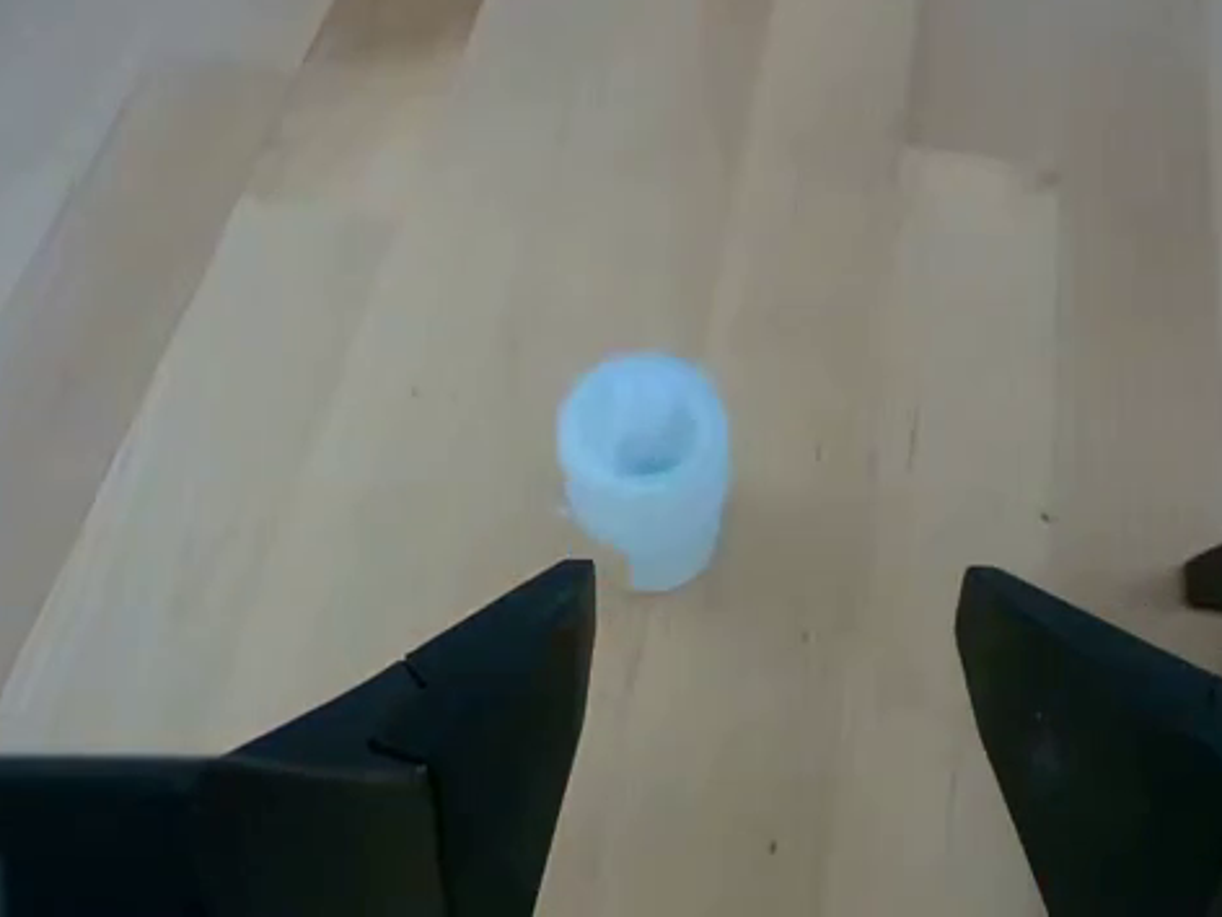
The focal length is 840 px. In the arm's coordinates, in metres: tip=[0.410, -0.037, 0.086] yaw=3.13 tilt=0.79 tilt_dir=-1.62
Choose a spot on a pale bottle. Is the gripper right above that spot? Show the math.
Pale bottle: at (643, 470)
Where the gripper would land: (732, 713)
Error right in the picture ≈ -0.020 m
Error up in the picture ≈ 0.036 m
Picture right, in the arm's axes = (cos(yaw), sin(yaw)) = (cos(3.13), sin(3.13)) = (-1.000, 0.012)
Picture up, in the arm's axes = (-sin(yaw), cos(yaw)) = (-0.012, -1.000)
Move = error right * picture right + error up * picture up = -0.020 * (-1.000, 0.012) + 0.036 * (-0.012, -1.000) = (0.020, -0.036) m
Target = tip + move = (0.410, -0.037) + (0.020, -0.036) = (0.430, -0.073) m
Distance to move = sqrt(0.020^2 + (-0.036)^2) = 0.041 m
Lined up (within 0.02 m)? 0.041 >= 0.02, so no
